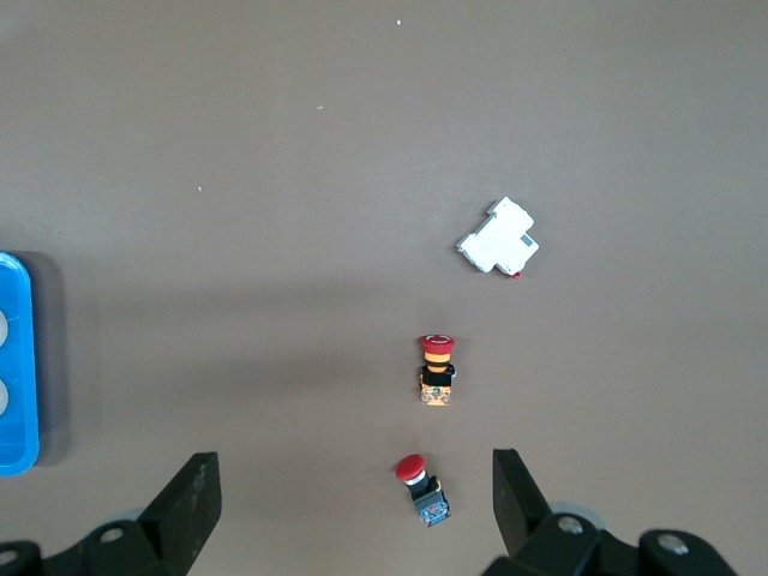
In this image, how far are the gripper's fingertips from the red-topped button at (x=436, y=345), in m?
0.370

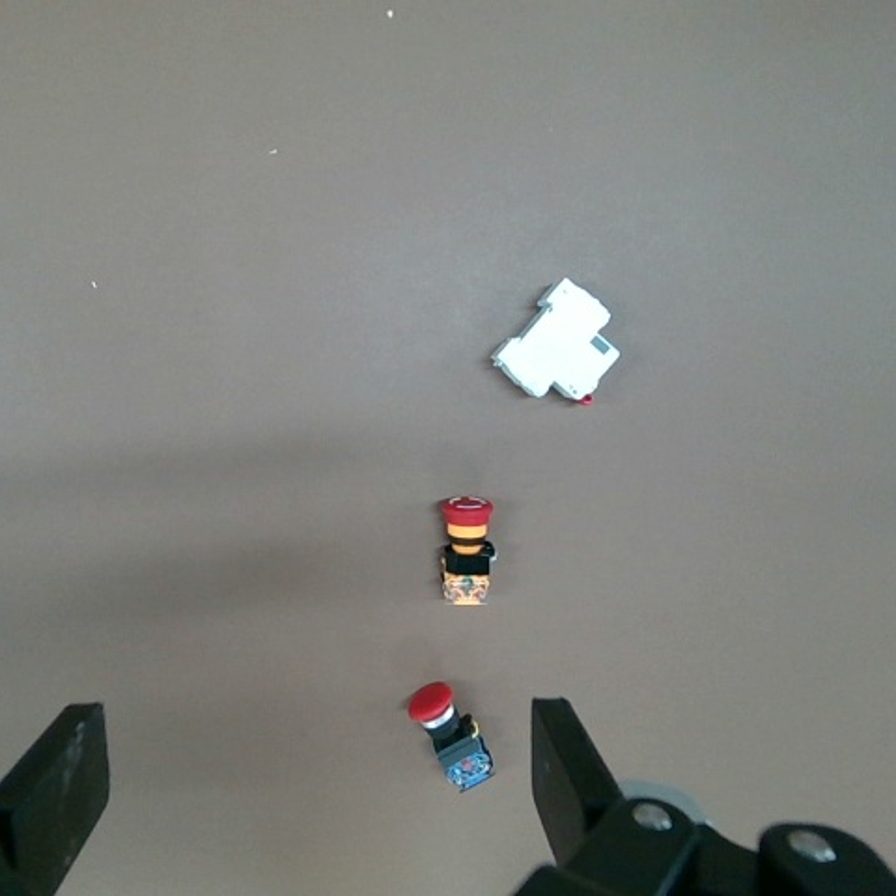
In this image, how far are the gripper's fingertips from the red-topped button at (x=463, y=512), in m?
0.378

